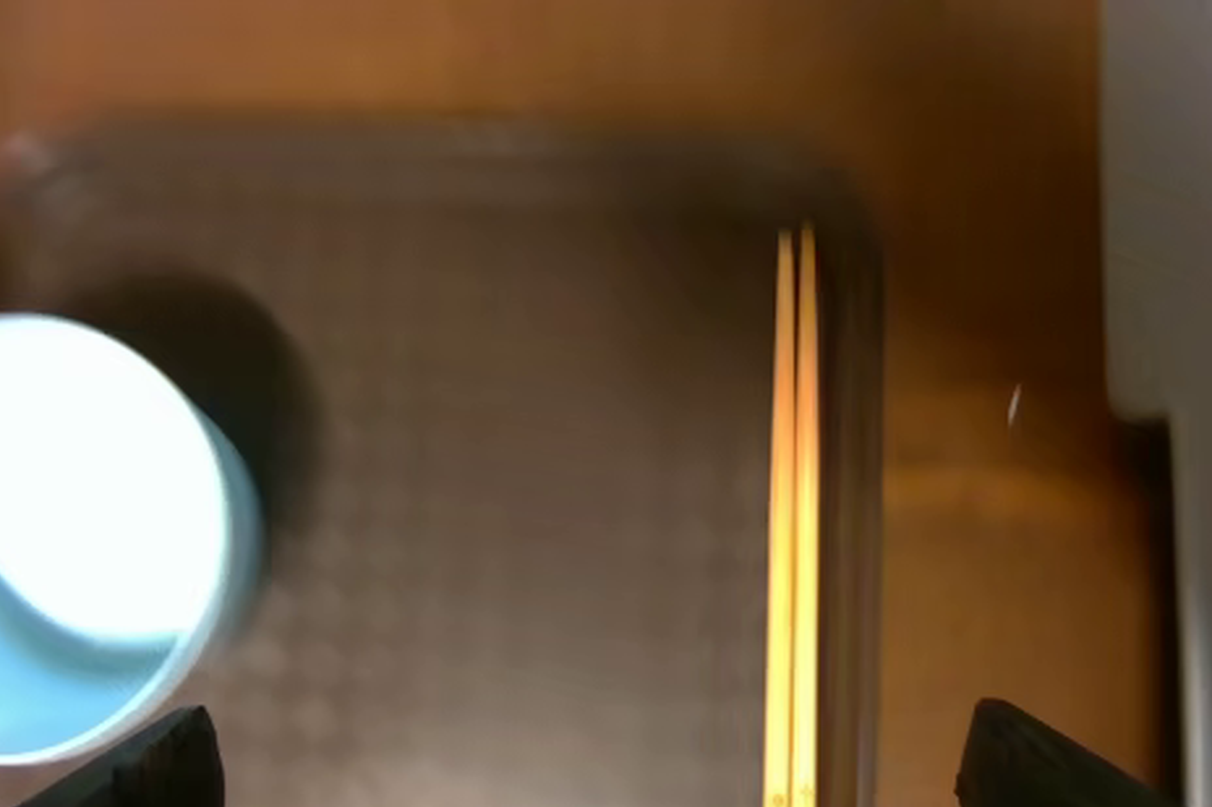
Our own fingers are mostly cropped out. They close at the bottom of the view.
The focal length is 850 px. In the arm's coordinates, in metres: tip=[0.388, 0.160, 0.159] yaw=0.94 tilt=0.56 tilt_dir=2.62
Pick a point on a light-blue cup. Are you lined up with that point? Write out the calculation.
Light-blue cup: at (27, 539)
Where the gripper would land: (636, 647)
Gap right in the image ≈ -0.195 m
Gap up in the image ≈ 0.031 m
Image right, in the arm's axes = (cos(yaw), sin(yaw)) = (cos(0.94), sin(0.94)) = (0.590, 0.808)
Image up, in the arm's axes = (-sin(yaw), cos(yaw)) = (-0.808, 0.590)
Move = gap right × image right + gap up × image up = -0.195 × (0.590, 0.808) + 0.031 × (-0.808, 0.590) = (-0.140, -0.139) m
Goal = tip + move = (0.388, 0.160) + (-0.140, -0.139) = (0.248, 0.021) m
Distance to move = √((-0.140)² + (-0.139)²) = 0.197 m
Lined up (within 0.02 m)? 0.197 ≥ 0.02, so no
